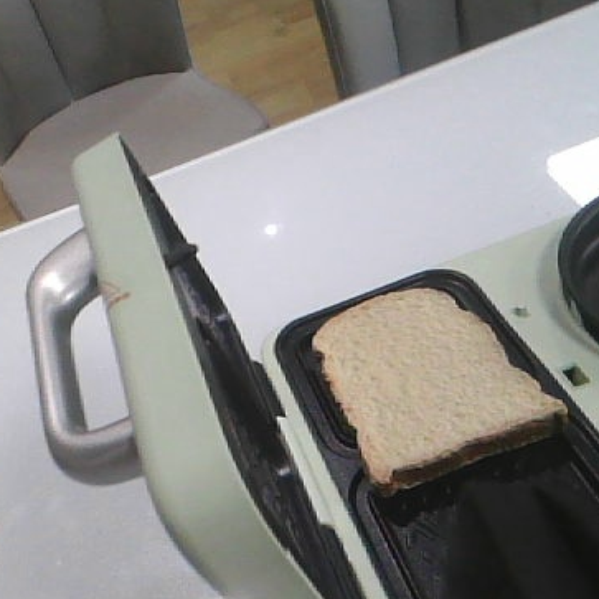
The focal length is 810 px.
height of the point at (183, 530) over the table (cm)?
Approximately 22.7 cm.
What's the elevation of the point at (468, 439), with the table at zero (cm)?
Approximately 7.7 cm.
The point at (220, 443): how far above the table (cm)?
Approximately 24.0 cm.
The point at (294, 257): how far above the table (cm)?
Approximately 0.0 cm.
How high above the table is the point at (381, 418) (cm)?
Approximately 7.3 cm.
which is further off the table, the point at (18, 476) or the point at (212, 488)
The point at (212, 488).
